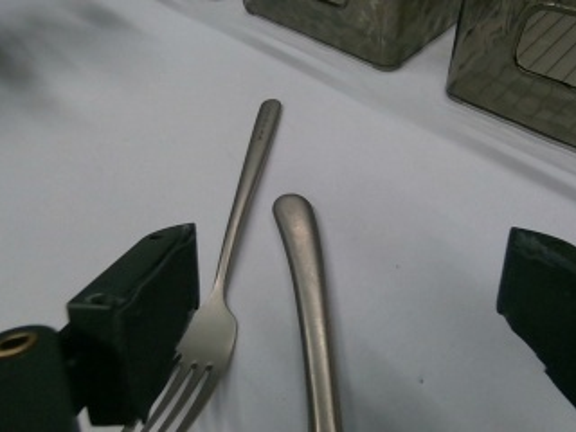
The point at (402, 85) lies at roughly 23.2cm from the camera.
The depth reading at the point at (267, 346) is 15.0cm.
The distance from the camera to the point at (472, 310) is 14.5cm.
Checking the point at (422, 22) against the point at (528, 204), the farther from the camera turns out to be the point at (422, 22).
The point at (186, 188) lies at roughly 20.7cm from the camera.
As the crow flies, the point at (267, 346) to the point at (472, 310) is 7.9cm.
